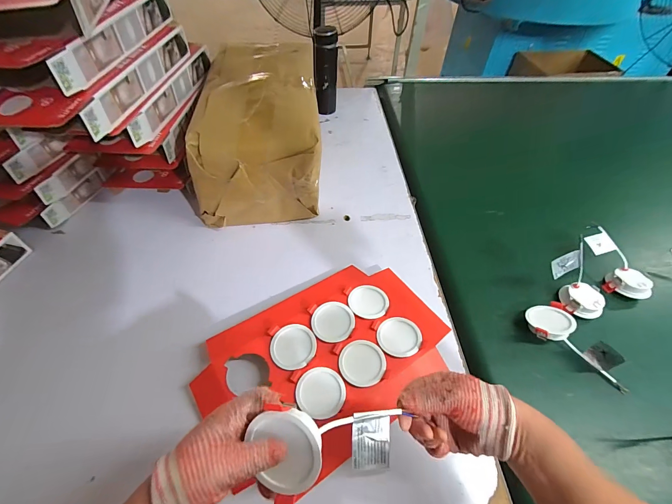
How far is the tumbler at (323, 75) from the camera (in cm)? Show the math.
Opposite edges: (325, 25), (325, 115)
Actual size ≈ 27.3 cm
Size in pixels = 115 - 25 = 90 px
Focal length ≈ 310 px
Depth = focal length · actual size / size in pixels = 310 · 27.3 / 90 = 94.0 cm
